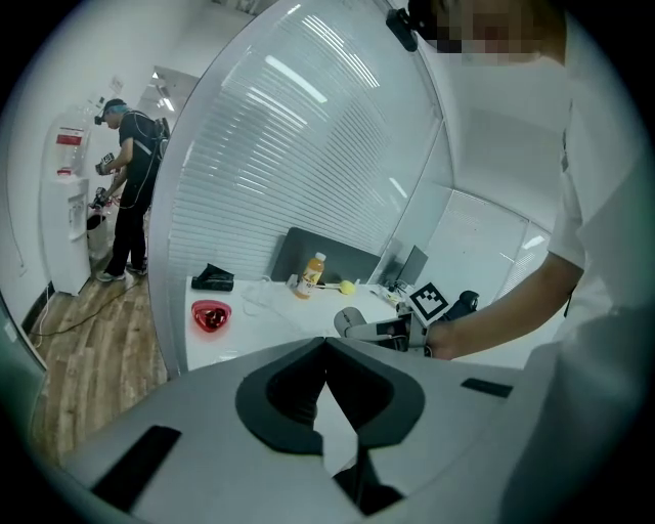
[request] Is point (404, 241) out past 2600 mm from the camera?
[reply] no
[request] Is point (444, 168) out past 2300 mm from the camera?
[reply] no
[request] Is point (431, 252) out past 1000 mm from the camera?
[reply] yes
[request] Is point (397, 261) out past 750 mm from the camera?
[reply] yes
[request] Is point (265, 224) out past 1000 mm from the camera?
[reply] no
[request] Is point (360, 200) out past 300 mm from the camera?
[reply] yes
